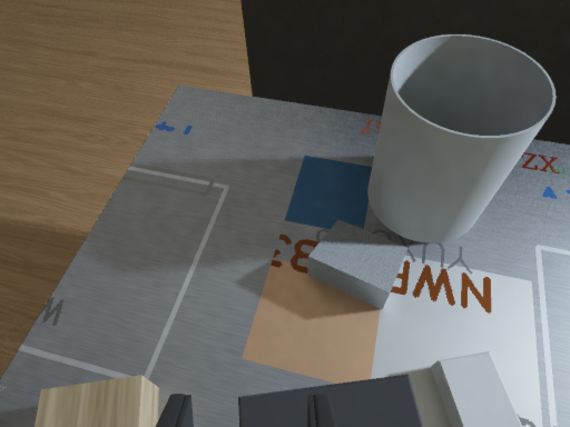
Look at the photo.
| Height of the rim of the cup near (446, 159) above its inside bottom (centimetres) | 11 |
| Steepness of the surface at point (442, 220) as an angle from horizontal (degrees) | 89 |
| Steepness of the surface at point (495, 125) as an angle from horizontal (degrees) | 89 |
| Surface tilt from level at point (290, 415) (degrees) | 0 |
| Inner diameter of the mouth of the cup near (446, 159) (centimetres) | 9 |
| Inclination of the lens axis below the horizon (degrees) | 56 |
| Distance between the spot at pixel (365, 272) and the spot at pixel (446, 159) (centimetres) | 9 |
